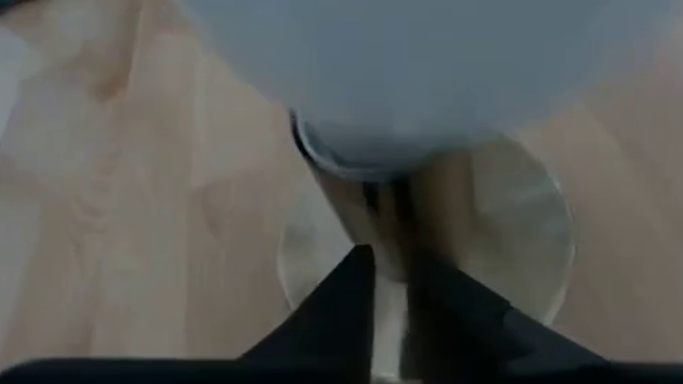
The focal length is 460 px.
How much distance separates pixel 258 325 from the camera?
169mm

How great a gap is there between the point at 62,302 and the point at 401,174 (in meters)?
0.174

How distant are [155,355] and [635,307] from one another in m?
0.165

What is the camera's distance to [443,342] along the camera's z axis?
0.253 feet

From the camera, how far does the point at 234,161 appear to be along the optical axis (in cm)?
21.6

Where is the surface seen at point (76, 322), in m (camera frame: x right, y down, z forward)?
(-0.110, 0.054, 0.190)

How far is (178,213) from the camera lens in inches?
8.18

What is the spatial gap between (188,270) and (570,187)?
0.499 ft

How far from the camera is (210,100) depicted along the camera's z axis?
0.803 ft

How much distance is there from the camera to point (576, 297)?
0.146 meters

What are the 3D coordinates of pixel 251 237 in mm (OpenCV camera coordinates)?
(-37, 19, 190)

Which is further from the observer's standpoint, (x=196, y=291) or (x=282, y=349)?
(x=196, y=291)

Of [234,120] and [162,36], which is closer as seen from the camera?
[234,120]

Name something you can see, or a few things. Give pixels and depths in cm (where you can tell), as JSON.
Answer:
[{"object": "socket", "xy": [510, 230], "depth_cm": 15.8}, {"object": "frosted globe", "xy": [425, 26]}]

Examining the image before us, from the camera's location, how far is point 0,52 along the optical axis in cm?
34.0

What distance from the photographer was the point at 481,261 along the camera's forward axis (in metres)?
0.155

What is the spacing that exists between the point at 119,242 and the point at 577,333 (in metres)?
0.187

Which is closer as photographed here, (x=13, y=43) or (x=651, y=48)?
(x=651, y=48)
